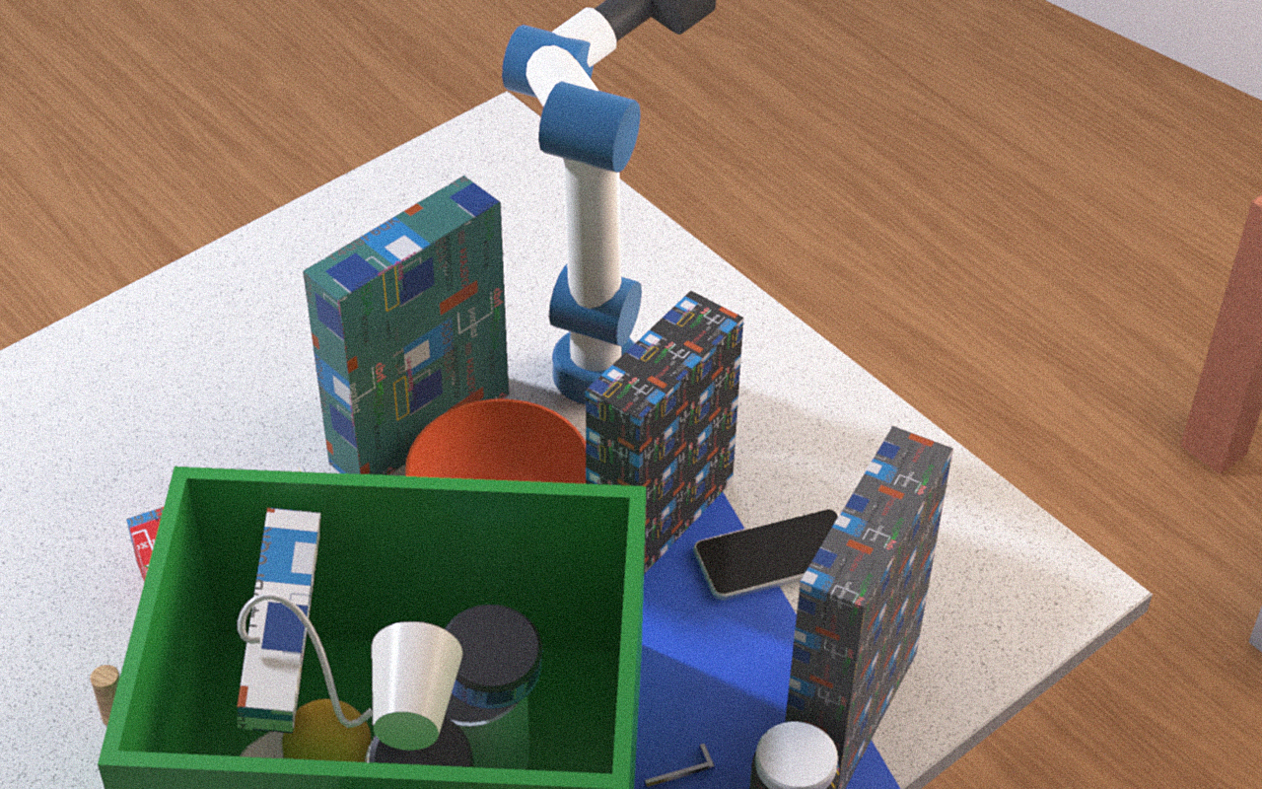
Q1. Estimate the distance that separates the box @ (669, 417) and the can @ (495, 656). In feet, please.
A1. 0.9

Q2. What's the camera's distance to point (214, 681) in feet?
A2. 6.4

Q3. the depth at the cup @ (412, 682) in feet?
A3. 5.5

